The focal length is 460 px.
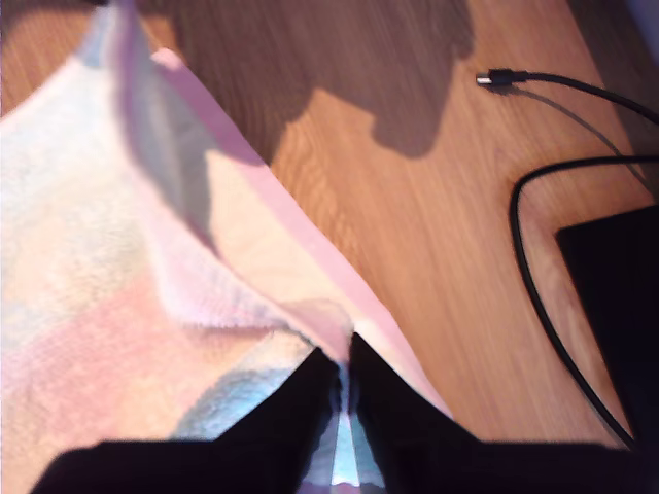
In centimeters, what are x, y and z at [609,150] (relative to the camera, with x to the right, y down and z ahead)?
(16.7, -6.1, 28.7)

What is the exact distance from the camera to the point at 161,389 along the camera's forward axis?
17.5 centimetres

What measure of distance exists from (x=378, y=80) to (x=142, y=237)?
0.145 metres

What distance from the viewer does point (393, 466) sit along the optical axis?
7.4cm

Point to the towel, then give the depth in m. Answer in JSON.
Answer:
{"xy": [114, 279], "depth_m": 0.179}

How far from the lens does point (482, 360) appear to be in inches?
8.71

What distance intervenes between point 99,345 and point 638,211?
0.286 metres

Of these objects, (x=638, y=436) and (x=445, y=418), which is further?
(x=638, y=436)

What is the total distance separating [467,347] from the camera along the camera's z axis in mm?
221

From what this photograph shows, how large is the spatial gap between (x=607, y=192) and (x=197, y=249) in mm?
235

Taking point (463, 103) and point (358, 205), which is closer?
point (358, 205)

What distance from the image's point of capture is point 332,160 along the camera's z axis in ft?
0.741

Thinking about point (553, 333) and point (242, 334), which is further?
point (553, 333)

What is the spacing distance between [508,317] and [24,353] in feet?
0.678

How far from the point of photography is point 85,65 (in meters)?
0.196

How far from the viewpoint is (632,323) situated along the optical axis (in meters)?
0.247

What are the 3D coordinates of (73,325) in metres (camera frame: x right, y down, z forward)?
(-0.096, 0.028, 0.171)

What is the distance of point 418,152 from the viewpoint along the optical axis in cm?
24.3
